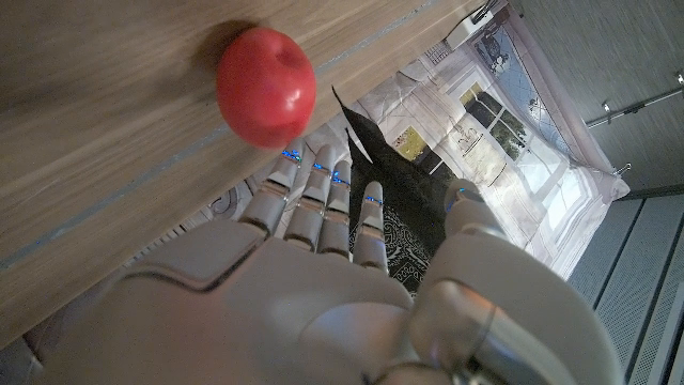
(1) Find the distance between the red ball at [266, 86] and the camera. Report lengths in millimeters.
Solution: About 160 millimeters
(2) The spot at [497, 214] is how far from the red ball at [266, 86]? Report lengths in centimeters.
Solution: About 72.0 centimeters
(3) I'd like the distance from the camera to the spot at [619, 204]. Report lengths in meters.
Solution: About 1.782 meters
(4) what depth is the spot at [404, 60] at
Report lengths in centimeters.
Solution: About 64.1 centimeters
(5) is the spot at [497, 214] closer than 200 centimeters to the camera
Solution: Yes
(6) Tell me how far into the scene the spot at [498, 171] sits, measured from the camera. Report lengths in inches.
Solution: About 27.3 inches
